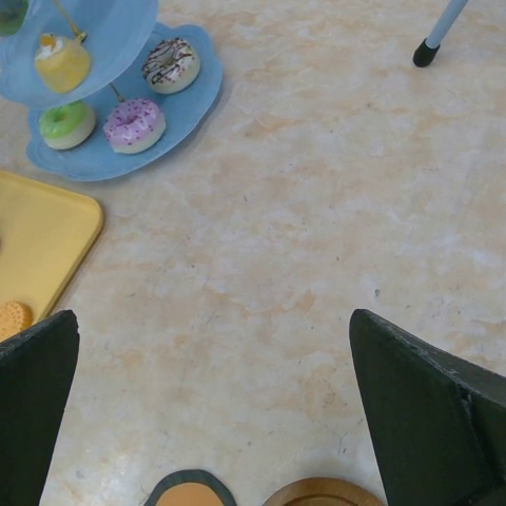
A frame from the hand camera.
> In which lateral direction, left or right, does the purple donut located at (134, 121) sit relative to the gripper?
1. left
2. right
1.
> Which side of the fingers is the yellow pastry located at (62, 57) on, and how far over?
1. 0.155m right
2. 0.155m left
2.
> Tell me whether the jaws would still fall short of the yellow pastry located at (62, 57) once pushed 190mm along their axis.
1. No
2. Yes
2.
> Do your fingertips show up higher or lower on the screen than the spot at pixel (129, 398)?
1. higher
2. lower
1.
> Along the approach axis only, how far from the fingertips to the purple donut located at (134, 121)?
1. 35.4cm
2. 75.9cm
1.
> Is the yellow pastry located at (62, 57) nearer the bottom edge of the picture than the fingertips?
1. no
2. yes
1.
